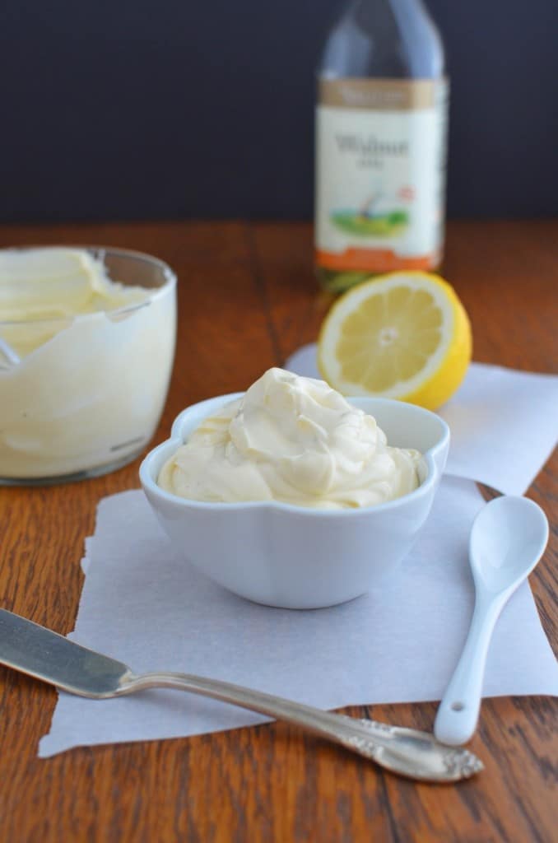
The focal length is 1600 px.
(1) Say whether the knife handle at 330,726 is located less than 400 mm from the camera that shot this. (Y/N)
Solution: N
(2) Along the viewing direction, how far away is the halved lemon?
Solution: ~737 mm
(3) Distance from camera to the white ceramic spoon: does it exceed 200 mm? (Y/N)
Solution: Y
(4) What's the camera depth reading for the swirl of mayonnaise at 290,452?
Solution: ~544 mm
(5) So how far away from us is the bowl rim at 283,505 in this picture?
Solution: ~517 mm
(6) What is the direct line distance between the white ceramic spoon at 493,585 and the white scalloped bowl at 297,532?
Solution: ~82 mm
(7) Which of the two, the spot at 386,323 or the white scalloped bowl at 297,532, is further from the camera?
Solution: the spot at 386,323
